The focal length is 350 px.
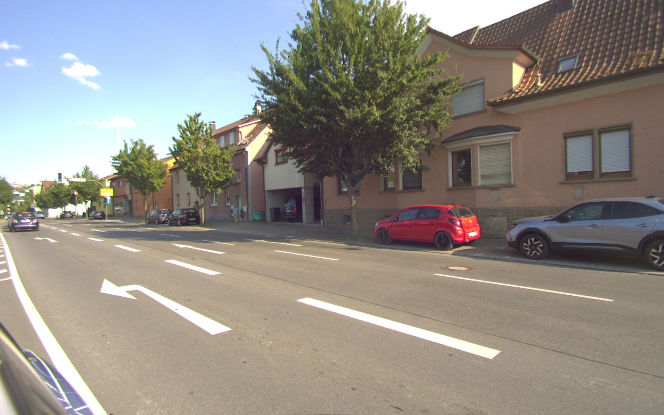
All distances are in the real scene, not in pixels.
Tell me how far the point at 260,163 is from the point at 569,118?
1921cm

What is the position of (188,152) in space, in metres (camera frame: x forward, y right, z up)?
(25.59, -10.28, 3.89)

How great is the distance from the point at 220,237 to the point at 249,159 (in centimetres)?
1006

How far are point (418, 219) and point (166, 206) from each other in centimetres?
4208

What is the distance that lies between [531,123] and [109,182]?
73.3 m

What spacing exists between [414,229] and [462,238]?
5.57ft

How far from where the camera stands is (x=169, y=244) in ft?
52.7

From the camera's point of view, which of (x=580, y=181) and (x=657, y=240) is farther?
(x=580, y=181)

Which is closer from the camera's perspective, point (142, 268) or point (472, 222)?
point (142, 268)

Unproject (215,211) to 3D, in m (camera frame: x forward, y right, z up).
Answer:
(33.19, -10.65, -0.45)

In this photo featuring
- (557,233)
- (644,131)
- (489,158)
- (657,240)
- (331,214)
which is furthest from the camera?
(331,214)

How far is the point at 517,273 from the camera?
7801mm

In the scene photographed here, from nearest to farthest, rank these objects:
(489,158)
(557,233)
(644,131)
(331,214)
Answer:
(557,233) < (644,131) < (489,158) < (331,214)

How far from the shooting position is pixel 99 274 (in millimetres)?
8482

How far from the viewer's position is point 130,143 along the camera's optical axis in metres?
35.3

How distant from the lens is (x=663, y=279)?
705 centimetres

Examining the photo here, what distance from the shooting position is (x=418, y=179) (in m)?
16.3

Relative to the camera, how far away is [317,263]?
381 inches

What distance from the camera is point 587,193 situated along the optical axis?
1105 centimetres

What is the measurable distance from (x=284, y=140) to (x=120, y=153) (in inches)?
1210

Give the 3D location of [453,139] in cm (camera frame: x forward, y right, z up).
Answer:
(1449, 532, 274)

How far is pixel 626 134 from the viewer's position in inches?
408

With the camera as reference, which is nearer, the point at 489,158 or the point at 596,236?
the point at 596,236
